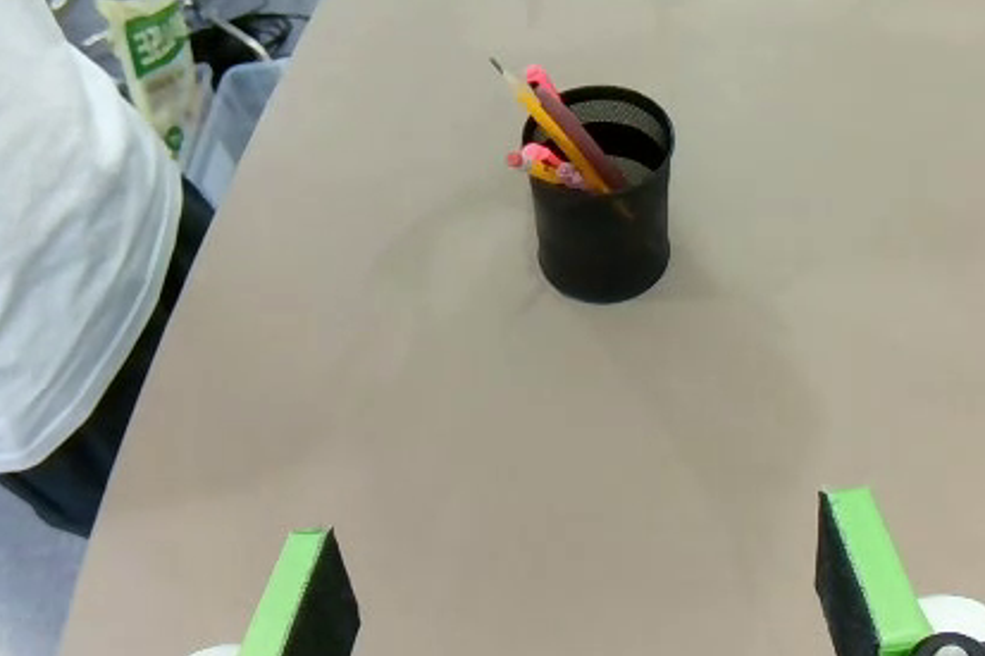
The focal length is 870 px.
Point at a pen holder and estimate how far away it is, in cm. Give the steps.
Pixel: (604, 249)
Edges: (596, 302), (605, 87)
Span in pixels = √((605 - 596)² + (302 - 87)²) = 215 px
Actual span ≈ 12.5 cm
Depth = focal length × actual span / span in pixels = 870 × 12.5 / 215 = 50.6 cm
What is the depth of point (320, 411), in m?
0.49
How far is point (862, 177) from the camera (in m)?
0.56
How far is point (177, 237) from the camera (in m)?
0.77
